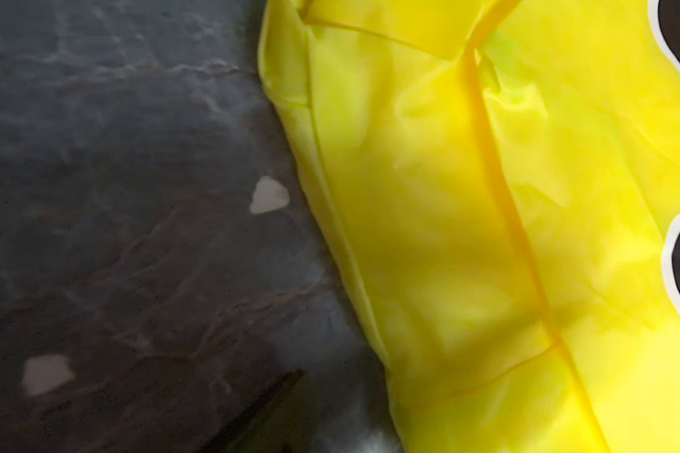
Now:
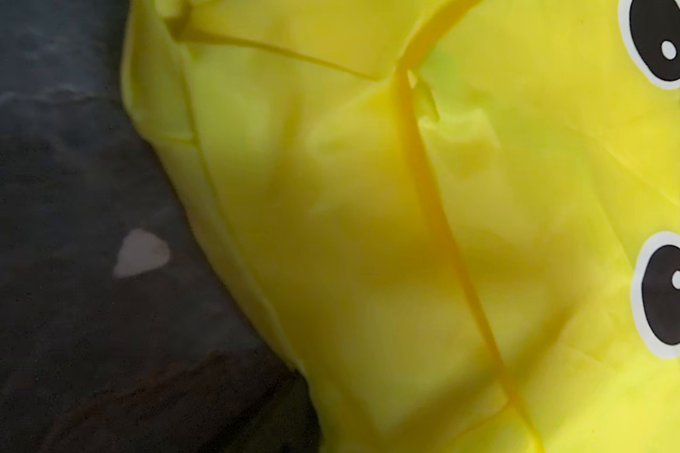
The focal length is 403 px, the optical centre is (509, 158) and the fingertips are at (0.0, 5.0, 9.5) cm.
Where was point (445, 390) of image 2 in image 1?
[498, 326]
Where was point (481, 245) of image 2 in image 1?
[533, 205]
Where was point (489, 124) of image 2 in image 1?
[540, 97]
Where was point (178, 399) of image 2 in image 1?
[294, 317]
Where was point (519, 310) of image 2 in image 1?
[563, 265]
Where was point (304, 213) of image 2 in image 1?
[389, 167]
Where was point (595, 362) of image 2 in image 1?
[631, 320]
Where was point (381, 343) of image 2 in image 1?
[451, 280]
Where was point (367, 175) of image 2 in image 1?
[440, 137]
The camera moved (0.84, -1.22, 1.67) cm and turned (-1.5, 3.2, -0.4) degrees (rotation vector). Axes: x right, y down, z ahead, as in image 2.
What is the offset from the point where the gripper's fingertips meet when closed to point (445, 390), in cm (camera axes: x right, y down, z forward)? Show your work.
Same point in image 1: (498, 326)
Lens distortion: small
Corrected for the turn = (498, 326) rotated by (1.5, -3.2, 0.4) degrees = (475, 314)
Parallax in y = 314 - 390 = -76 px
Pixels from centre = 314 - 158 = 156 px
Depth = (focal length · move down - pixels from centre · move ahead) / parallax = (403 · (-1.22) - 156 · 1.67) / (-76) = (-491.66 - 260.52) / (-76) = -752.18 / (-76) = 9.9 cm
Right of the camera ≈ -1.6 cm
Down from the camera ≈ 5.3 cm
Offset = (right, down, depth) - fingertips = (-1.6, 5.3, 9.9) - (0.0, 5.0, 9.5) = (-1.6, 0.3, 0.4) cm
Between the fingers? yes
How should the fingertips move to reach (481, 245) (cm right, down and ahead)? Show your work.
Same point in image 1: (533, 205)
Lens distortion: small
Corrected for the turn = (533, 205) rotated by (1.5, -3.2, 0.4) degrees = (510, 194)
Parallax in y = 194 - 245 = -51 px
Pixels from centre = 194 - 158 = 36 px
Depth = (focal length · move down - pixels from centre · move ahead) / parallax = (403 · (-1.22) - 36 · 1.67) / (-51) = (-491.66 - 60.12) / (-51) = -551.78 / (-51) = 10.8 cm
Right of the camera = (x - centre x) · depth / focal length = (481 - 509) · 10.8 / 403 = -0.8 cm
Down from the camera = (y - centre y) · depth / focal length = (245 - 158) · 10.8 / 403 = 2.3 cm
Offset = (right, down, depth) - fingertips = (-0.8, 2.3, 10.8) - (0.0, 5.0, 9.5) = (-0.8, -2.7, 1.3) cm
Between the fingers? no
